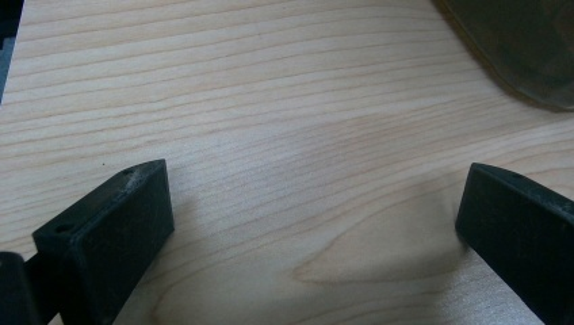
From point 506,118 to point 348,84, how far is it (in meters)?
0.06

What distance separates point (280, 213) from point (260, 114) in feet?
0.13

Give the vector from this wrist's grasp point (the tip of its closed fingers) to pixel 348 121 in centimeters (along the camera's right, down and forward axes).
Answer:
(1.4, -2.4, 0.1)

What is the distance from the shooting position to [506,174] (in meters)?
0.07

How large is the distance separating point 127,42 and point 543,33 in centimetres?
17.9

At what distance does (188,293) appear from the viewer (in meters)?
0.09

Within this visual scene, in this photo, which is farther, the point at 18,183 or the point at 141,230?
the point at 18,183

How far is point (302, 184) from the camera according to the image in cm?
10.3

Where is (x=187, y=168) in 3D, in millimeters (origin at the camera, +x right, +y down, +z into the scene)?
(-36, 2, 106)

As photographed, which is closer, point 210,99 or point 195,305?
point 195,305

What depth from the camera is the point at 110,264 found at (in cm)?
6.0

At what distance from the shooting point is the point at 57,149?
109 mm

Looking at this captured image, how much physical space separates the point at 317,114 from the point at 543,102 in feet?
0.30

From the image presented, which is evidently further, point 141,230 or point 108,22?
point 108,22

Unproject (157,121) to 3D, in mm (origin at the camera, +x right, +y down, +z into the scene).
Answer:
(-50, -16, 114)

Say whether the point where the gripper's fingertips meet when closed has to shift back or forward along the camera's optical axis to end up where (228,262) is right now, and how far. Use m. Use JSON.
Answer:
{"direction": "back", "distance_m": 0.021}

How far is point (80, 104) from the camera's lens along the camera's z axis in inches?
4.62

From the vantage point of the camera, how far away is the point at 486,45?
13.0 centimetres

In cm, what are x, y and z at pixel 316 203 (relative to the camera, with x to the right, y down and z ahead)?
(1.0, 1.4, 10.0)

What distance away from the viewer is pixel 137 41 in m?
0.13

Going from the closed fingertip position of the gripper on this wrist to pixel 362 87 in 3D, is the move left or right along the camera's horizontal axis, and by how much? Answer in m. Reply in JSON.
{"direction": "right", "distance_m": 0.021}

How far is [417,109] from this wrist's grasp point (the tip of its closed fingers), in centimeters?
5.1

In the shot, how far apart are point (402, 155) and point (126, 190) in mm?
90

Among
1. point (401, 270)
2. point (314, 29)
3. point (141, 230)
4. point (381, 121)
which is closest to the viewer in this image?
point (141, 230)

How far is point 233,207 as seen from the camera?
0.10m

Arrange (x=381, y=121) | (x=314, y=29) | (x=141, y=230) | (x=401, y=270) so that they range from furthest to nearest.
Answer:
(x=314, y=29) > (x=381, y=121) > (x=401, y=270) > (x=141, y=230)

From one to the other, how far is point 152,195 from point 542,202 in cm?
9.0
